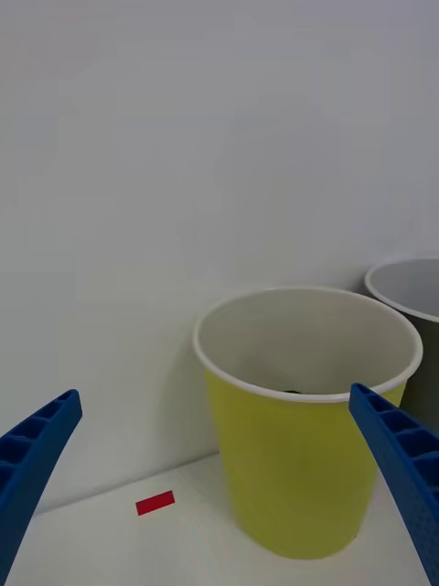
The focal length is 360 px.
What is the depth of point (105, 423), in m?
0.42
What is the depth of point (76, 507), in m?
0.44
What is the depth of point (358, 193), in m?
0.43
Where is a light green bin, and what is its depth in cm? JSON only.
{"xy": [292, 477], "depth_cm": 30.5}
